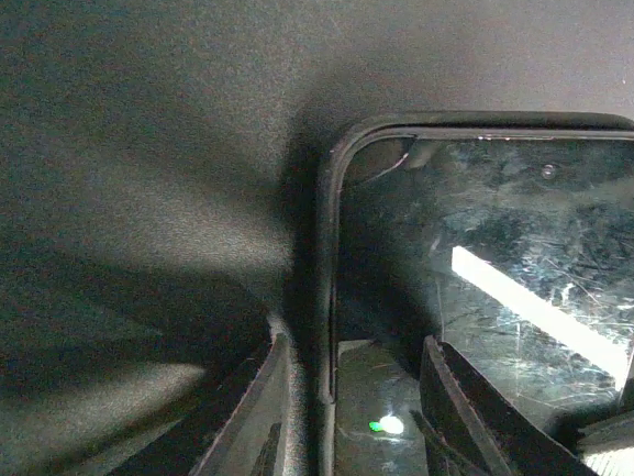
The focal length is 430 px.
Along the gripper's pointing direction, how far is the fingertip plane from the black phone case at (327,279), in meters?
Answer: roughly 0.007 m
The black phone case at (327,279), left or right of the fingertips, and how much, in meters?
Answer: left by 0.006 m
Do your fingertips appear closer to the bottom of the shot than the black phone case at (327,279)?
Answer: yes
